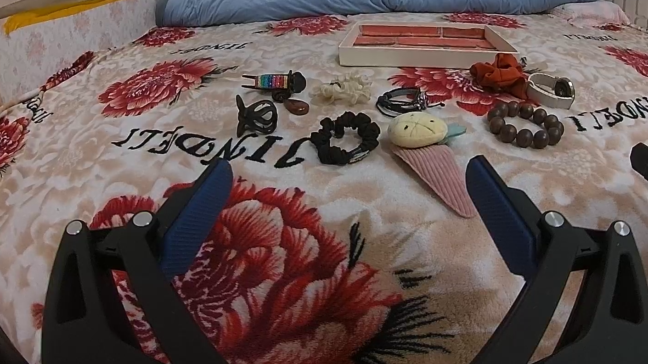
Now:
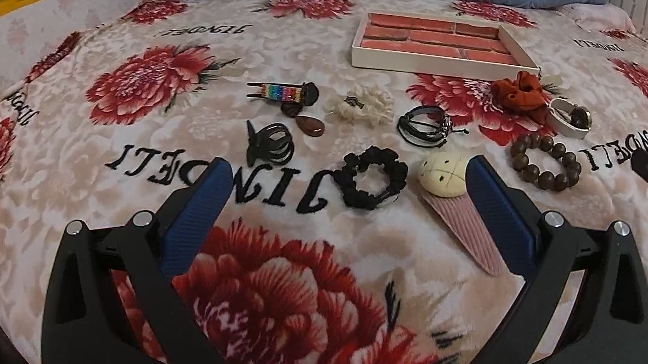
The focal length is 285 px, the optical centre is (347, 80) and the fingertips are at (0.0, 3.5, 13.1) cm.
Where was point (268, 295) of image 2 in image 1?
[236, 230]
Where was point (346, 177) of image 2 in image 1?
[321, 137]
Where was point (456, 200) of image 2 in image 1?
[424, 150]
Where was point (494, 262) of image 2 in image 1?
[465, 205]
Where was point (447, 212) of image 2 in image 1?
[416, 161]
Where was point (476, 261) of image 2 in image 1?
[446, 203]
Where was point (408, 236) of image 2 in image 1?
[378, 184]
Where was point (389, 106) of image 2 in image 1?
[367, 86]
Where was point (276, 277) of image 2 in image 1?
[246, 215]
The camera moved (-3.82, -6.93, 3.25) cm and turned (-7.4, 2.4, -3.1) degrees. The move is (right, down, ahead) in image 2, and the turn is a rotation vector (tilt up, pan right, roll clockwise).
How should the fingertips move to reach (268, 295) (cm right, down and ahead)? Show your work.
Match in image 1: (236, 230)
Lens distortion: too large to triangulate
Depth ≈ 15.1 cm
Right of the camera ≈ -5.5 cm
Down from the camera ≈ 15.1 cm
From the fingertips = (right, down, depth) − fingertips = (-5.5, 15.1, 15.1) − (0.0, 3.5, 13.1) = (-5.5, 11.6, 2.0) cm
Between the fingers? no
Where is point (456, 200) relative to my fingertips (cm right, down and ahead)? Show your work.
Match in image 1: (424, 150)
Lens distortion: too large to triangulate
Depth ≈ 21.3 cm
Right of the camera ≈ 9.2 cm
Down from the camera ≈ 10.2 cm
From the fingertips = (right, down, depth) − fingertips = (9.2, 10.2, 21.3) − (0.0, 3.5, 13.1) = (9.2, 6.7, 8.2) cm
Between the fingers? no
